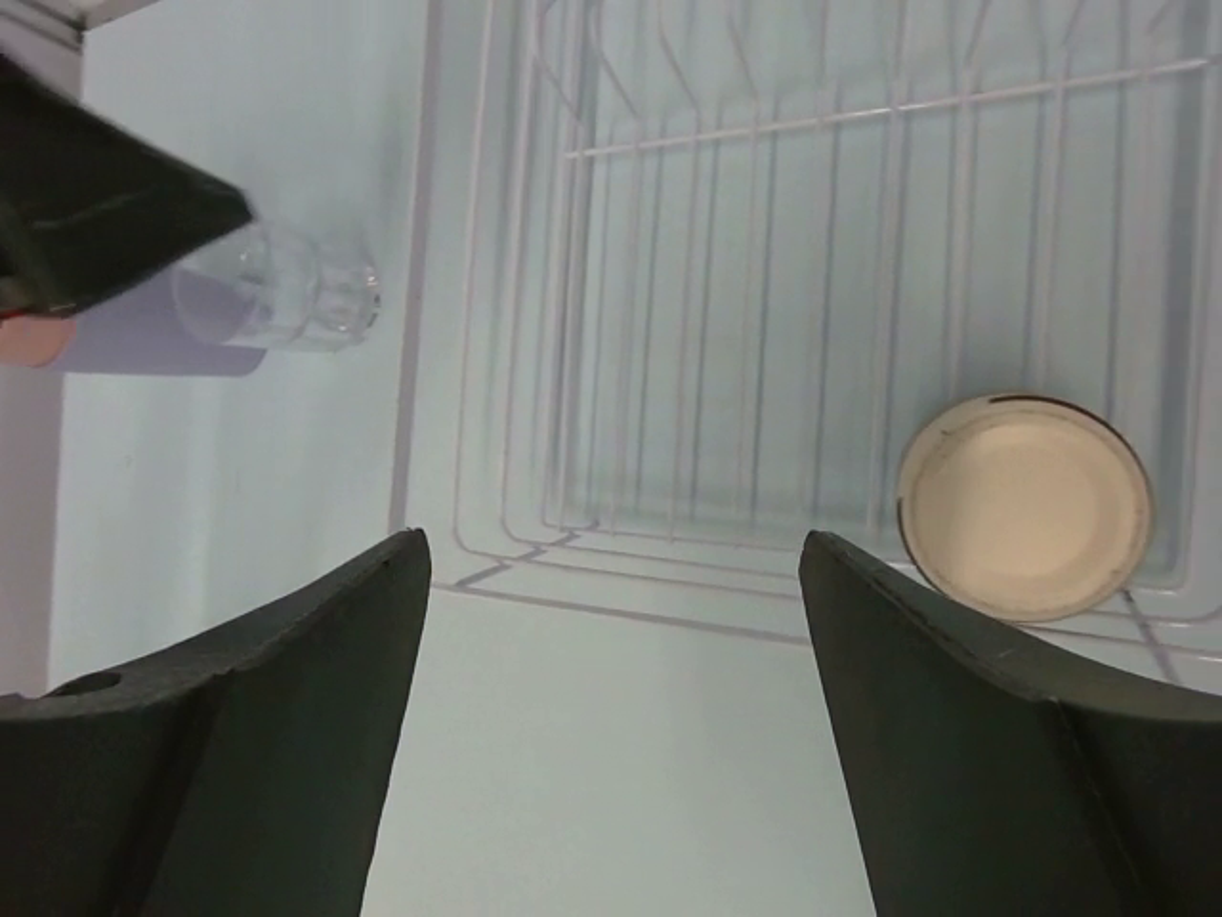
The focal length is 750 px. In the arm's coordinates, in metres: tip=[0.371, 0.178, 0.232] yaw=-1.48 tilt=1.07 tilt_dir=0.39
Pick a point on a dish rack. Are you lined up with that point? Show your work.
Dish rack: pixel (787, 228)
Where the gripper would land if lowered straight down: (846, 543)
Gap right in the image ≈ -0.020 m
Gap up in the image ≈ 0.147 m
Image right, in the arm's axes = (cos(yaw), sin(yaw)) = (cos(-1.48), sin(-1.48)) = (0.091, -0.996)
Image up, in the arm's axes = (-sin(yaw), cos(yaw)) = (0.996, 0.091)
Move = gap right * image right + gap up * image up = -0.020 * (0.091, -0.996) + 0.147 * (0.996, 0.091) = (0.145, 0.033) m
Goal = tip + move = (0.371, 0.178) + (0.145, 0.033) = (0.516, 0.211) m
Length of the move = sqrt(0.145^2 + 0.033^2) = 0.149 m
Lined up (within 0.02 m)? 0.149 >= 0.02, so no
